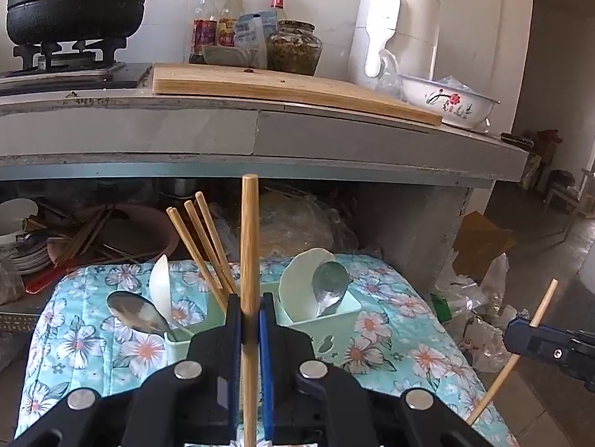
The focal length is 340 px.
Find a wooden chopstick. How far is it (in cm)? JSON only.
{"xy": [249, 244], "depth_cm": 12.1}
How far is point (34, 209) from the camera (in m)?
0.662
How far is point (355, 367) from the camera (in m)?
0.399
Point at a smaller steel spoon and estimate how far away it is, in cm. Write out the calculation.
Pixel: (330, 282)
Edges: (312, 290), (348, 285)
Span in the image = √((348 − 312)² + (290 − 285)²) = 36 px
True span ≈ 3.7 cm
Depth = focal length × true span / span in the image = 340 × 3.7 / 36 = 34.9 cm
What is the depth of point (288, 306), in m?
0.334
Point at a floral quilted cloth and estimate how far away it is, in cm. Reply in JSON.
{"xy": [67, 352], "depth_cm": 36.1}
